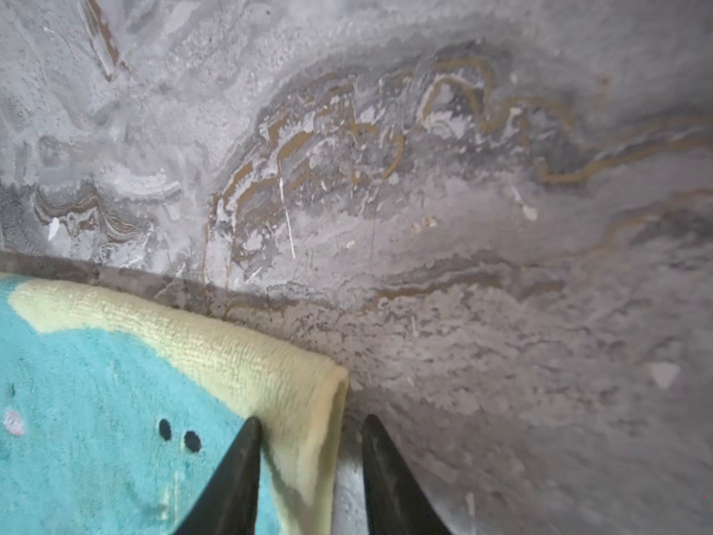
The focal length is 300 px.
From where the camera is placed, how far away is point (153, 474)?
115mm

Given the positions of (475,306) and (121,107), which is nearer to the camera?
(475,306)

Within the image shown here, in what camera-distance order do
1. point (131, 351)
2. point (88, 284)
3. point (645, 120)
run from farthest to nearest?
point (88, 284), point (131, 351), point (645, 120)

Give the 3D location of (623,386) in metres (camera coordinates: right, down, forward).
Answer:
(0.065, 0.028, 0.086)

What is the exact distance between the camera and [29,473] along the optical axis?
141mm

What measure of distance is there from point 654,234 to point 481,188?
0.127 feet

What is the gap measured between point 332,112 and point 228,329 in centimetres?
7.7

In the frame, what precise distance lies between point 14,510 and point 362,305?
23.8 centimetres

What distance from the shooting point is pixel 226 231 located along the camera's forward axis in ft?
0.36

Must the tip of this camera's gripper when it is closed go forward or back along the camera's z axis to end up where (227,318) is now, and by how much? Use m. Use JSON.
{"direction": "forward", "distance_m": 0.018}

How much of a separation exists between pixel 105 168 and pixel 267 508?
149 millimetres

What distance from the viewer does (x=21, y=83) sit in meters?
0.13

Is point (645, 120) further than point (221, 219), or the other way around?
point (221, 219)

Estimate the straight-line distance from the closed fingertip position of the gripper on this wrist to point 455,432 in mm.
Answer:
44

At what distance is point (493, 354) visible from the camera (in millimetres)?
92

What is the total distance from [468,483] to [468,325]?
44 millimetres

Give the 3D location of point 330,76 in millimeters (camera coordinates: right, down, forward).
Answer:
(-9, -59, 97)

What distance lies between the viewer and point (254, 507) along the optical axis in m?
0.08

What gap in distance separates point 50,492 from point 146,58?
8.23 inches

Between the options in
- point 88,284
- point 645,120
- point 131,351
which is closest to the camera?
point 645,120

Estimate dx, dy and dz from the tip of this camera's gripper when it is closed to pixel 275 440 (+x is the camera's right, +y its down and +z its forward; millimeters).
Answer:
(-9, 0, -6)

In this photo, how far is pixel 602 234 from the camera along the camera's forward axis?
8.5 centimetres

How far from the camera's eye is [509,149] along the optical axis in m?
0.09

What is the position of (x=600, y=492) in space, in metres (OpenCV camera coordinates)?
(0.062, 0.054, 0.089)

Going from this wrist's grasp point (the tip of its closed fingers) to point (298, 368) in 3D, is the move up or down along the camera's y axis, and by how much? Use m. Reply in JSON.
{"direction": "up", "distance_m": 0.021}

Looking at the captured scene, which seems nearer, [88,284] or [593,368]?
[593,368]

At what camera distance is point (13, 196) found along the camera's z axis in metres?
0.14
